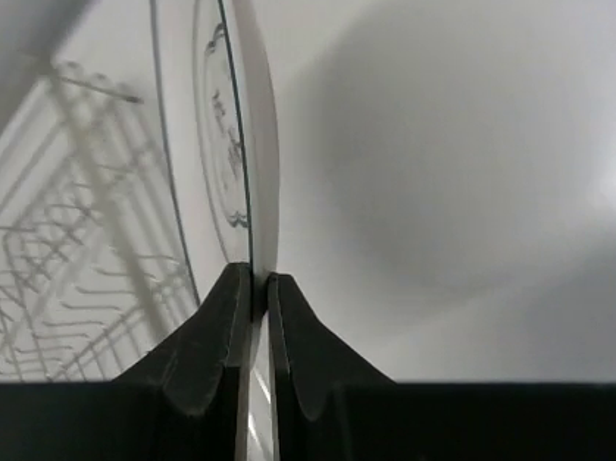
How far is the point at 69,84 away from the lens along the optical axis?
57.5 cm

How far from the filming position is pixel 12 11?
23.19 inches

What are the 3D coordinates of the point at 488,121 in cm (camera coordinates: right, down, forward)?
(10.2, -6.2, 33.1)

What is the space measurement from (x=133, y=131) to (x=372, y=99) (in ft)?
0.817

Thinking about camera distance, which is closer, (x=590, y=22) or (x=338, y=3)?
(x=590, y=22)

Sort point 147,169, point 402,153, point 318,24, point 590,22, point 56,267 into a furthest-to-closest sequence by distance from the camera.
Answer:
1. point 56,267
2. point 147,169
3. point 318,24
4. point 402,153
5. point 590,22

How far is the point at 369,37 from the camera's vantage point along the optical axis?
0.371 meters

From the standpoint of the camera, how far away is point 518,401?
0.035m

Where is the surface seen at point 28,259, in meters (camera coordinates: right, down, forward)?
(-0.322, 0.033, 0.646)

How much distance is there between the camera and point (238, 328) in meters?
0.105

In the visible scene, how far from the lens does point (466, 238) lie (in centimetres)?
34.4

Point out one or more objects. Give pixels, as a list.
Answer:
- plain plate (212, 90)

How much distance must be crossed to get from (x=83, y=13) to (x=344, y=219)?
14.33 inches

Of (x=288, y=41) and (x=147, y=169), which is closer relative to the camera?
(x=288, y=41)

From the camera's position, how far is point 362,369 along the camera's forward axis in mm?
88

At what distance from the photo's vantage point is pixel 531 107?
31.8 centimetres

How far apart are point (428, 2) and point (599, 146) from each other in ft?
0.424

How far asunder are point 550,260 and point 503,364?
0.065 metres
